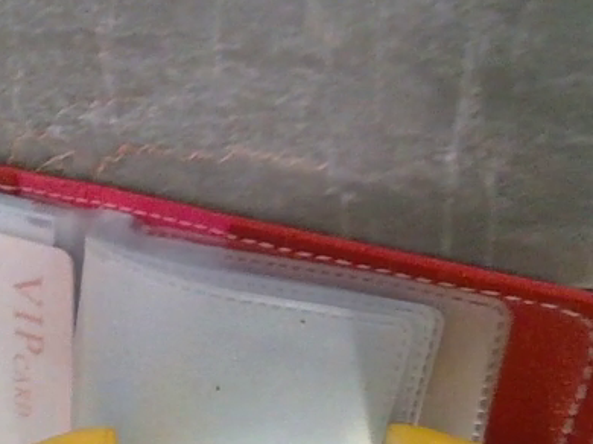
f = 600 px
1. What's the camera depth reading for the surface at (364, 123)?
Approximately 8.8 cm.
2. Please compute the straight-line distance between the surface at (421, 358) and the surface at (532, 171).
About 3.0 cm, straight-line.
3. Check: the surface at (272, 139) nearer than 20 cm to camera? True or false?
true
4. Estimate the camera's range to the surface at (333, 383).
Roughly 8.9 cm from the viewpoint.
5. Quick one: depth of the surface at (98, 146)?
10.3 cm from the camera.
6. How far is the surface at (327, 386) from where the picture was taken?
It's roughly 8.9 cm from the lens.
